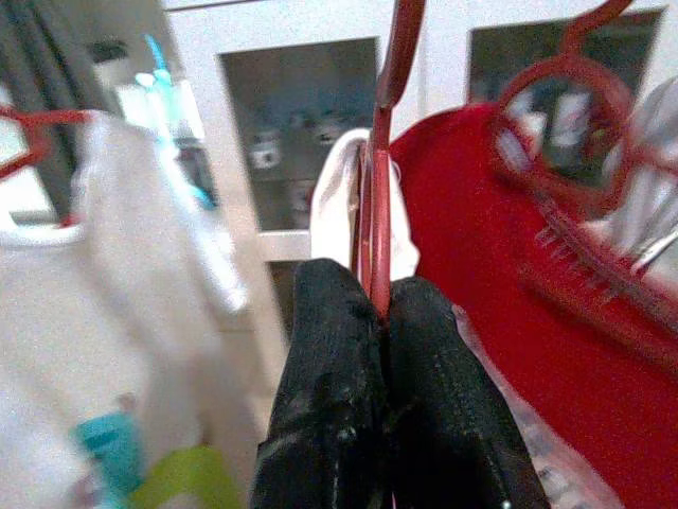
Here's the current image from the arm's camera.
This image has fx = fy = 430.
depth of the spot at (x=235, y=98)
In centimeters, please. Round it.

Seen from the camera, the spot at (x=235, y=98) lies at a depth of 69 cm.

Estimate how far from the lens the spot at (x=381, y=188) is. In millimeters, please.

Seen from the camera, the spot at (x=381, y=188) lies at a depth of 115 mm.

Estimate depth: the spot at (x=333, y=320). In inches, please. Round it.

The camera sees the spot at (x=333, y=320) at a depth of 3 in.

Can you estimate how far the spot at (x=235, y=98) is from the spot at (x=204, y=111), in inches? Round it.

Going straight from the spot at (x=204, y=111) to the spot at (x=235, y=98) covers 2 in.

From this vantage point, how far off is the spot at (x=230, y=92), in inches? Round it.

In camera coordinates, the spot at (x=230, y=92) has a depth of 27 in.

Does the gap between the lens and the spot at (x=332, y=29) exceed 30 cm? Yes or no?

Yes.

